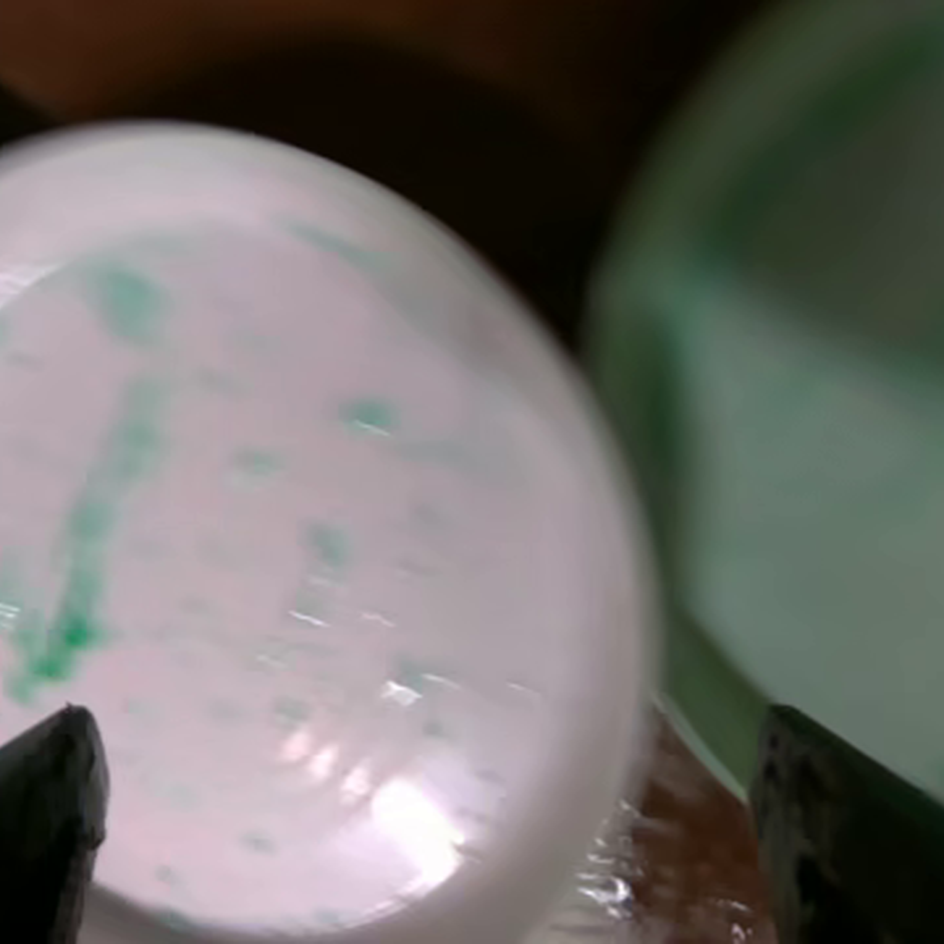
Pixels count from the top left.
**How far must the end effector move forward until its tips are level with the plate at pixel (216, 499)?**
8.3 cm.

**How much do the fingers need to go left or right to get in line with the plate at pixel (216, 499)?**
Left 4.1 cm.

